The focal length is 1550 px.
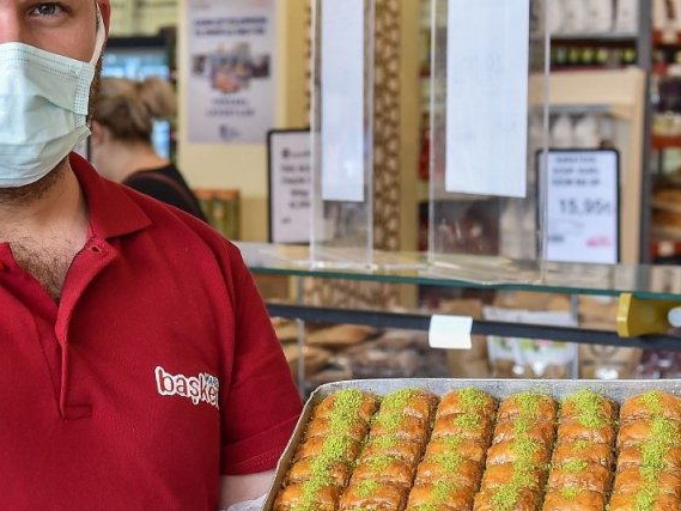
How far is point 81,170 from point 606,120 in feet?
14.8

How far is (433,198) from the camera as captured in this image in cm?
369

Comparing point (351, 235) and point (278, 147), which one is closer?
point (351, 235)

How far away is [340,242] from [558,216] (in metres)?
1.77

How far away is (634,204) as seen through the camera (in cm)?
620

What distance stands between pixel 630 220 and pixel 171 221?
4344mm

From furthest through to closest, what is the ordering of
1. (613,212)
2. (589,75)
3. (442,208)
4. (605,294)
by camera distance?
(589,75) > (613,212) > (442,208) > (605,294)

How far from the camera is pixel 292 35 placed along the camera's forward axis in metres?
8.22

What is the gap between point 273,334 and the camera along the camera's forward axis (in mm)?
2096

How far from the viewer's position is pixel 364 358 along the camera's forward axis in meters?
5.38

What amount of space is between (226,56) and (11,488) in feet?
22.5

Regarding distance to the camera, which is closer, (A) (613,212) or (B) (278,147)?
(A) (613,212)

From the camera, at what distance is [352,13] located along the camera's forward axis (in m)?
3.65

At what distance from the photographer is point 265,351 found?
2.03 metres

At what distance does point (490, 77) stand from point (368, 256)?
54 centimetres

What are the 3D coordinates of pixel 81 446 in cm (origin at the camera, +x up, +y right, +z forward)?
(-21, -29, 171)

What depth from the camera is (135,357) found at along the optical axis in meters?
1.81

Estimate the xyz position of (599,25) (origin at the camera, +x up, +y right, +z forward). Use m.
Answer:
(1.00, 1.12, 6.78)

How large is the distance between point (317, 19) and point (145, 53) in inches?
322

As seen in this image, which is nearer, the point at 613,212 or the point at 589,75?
the point at 613,212

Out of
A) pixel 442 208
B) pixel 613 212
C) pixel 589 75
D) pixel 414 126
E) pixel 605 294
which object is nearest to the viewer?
pixel 605 294

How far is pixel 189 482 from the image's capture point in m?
1.82

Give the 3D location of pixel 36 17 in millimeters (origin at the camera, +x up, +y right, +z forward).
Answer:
(276, -353, 1789)
